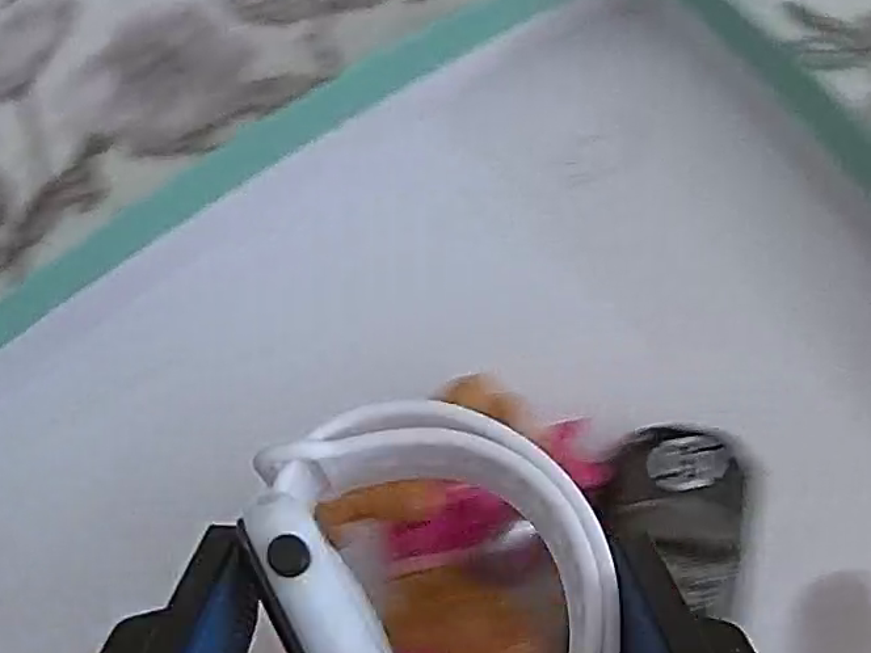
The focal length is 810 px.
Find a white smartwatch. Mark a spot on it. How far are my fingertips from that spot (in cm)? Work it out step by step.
Where the fingertips would meet: pixel (424, 554), depth ≈ 12.9 cm
White smartwatch: pixel (333, 616), depth ≈ 10.3 cm
Forward = object depth - fingertip depth = 10.3 - 12.9 = -2.6 cm
Right of the fingertips ≈ -1.2 cm
Down from the fingertips ≈ 0.2 cm
Total distance = √(forward² + right² + down²) = √((-2.6)² + (-1.2)² + 0.2²) = 2.9 cm
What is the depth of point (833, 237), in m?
0.18
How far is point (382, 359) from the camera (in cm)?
19.6
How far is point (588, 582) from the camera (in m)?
0.11
